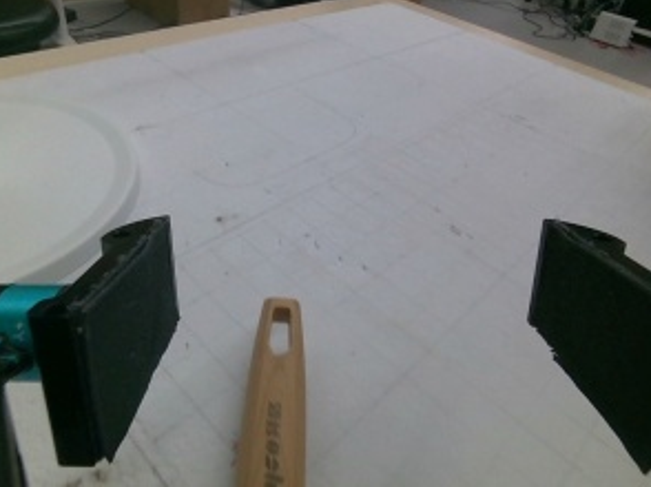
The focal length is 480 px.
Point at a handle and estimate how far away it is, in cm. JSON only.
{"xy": [275, 399], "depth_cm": 17.7}
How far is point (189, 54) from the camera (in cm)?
47.0
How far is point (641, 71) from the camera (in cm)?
252.1
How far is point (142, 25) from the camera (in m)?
2.272
